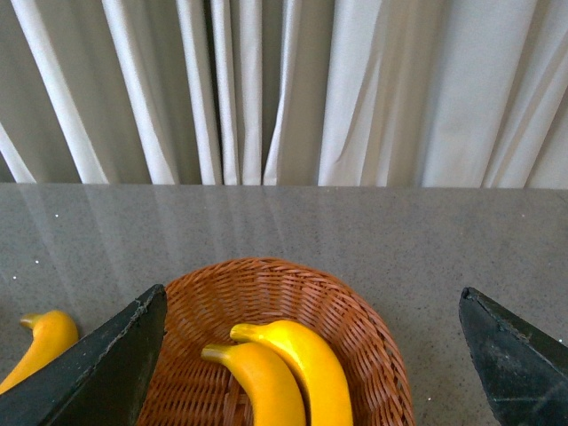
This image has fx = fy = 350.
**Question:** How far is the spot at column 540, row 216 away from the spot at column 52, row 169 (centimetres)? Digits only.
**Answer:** 86

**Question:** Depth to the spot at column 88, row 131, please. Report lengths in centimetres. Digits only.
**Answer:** 59

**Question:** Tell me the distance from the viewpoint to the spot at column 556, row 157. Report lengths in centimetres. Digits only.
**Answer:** 58

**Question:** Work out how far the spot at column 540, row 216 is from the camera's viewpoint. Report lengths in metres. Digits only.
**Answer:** 0.54

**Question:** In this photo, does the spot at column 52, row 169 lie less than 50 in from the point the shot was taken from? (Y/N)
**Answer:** Y

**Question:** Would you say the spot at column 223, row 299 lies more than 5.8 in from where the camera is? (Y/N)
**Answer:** Y

